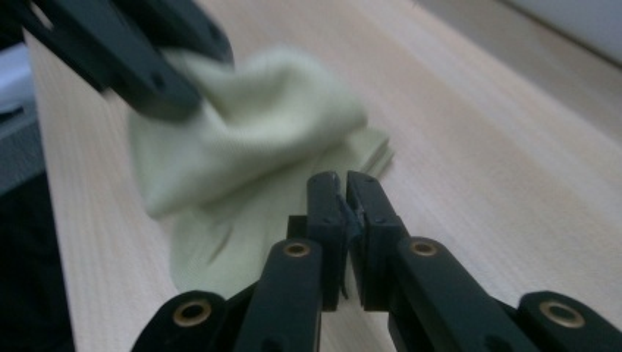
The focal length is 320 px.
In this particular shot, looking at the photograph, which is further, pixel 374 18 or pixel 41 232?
pixel 41 232

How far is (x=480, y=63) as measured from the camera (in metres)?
0.15

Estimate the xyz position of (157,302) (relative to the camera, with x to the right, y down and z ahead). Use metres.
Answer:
(-0.060, 0.050, 0.125)

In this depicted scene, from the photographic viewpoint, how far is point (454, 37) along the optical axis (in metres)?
0.17

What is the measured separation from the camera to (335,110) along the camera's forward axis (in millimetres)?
83

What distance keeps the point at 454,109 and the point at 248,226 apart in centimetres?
10.5

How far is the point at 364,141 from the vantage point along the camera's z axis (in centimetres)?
12.7

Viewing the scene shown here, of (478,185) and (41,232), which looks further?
(41,232)

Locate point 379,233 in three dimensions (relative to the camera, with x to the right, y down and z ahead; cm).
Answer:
(1.5, 1.3, 6.9)

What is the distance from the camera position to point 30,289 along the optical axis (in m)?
0.22

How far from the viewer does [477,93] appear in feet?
0.48

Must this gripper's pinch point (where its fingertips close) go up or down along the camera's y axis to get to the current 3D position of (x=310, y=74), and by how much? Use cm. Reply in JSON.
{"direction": "up", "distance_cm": 3.2}

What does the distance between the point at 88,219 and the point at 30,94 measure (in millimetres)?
1388

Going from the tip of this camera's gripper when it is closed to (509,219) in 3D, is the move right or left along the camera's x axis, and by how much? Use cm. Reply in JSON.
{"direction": "right", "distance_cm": 6.6}

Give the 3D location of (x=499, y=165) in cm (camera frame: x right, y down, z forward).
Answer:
(7.7, -0.4, 13.0)

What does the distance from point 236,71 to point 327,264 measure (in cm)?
5.1

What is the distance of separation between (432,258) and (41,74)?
0.25 metres

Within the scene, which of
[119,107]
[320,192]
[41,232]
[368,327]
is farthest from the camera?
[41,232]

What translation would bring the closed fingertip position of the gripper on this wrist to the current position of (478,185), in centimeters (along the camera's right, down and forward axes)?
(5.9, -0.3, 1.5)

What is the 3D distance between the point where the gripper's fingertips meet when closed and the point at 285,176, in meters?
0.02

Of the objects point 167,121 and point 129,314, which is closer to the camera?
point 167,121

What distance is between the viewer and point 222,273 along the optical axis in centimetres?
11.0

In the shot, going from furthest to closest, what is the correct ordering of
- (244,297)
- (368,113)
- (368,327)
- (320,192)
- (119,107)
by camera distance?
(119,107) → (368,113) → (368,327) → (320,192) → (244,297)

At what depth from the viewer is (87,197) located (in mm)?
154

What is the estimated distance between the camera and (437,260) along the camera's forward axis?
0.204ft

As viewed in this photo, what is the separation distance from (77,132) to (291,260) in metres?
0.17

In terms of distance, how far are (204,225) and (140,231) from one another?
0.128ft
